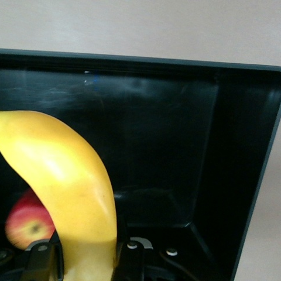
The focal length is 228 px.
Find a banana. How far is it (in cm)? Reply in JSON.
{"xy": [65, 187], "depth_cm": 11.4}
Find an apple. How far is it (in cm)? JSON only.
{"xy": [27, 225], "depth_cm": 25.6}
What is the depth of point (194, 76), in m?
0.274
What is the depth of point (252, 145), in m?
0.223
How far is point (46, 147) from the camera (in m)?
0.114
